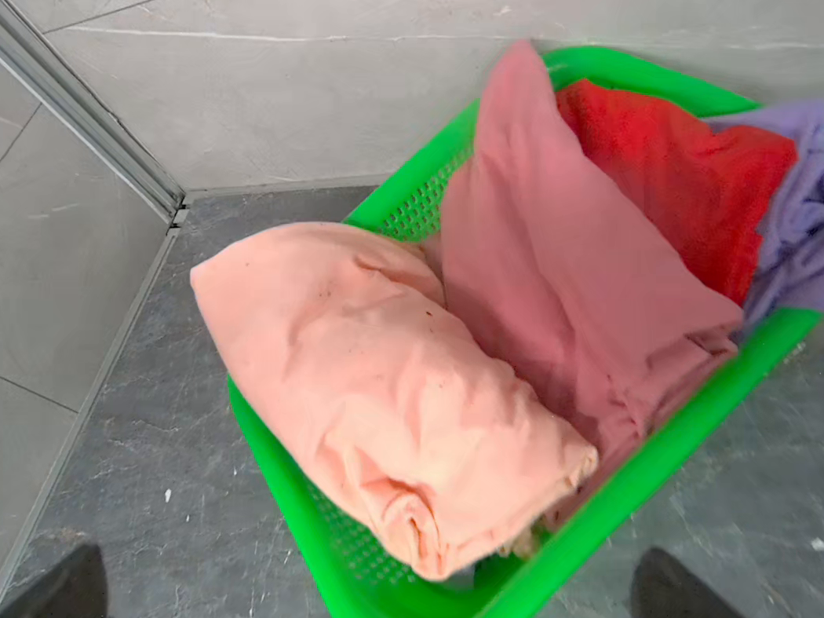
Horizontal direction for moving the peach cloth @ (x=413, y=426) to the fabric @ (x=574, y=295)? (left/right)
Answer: Right
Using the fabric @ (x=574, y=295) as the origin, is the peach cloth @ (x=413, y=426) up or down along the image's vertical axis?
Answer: Down
